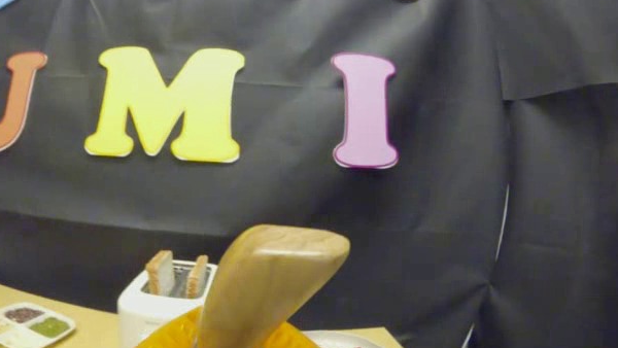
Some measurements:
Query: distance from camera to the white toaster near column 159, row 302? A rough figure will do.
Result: 13 in
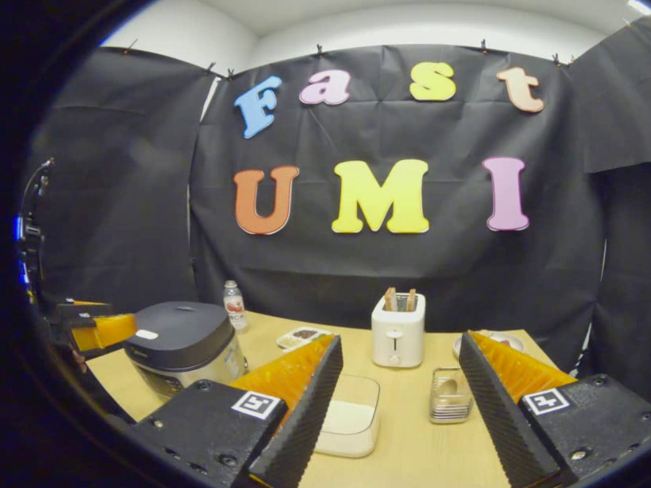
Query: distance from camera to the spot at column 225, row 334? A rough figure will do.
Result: 17 in
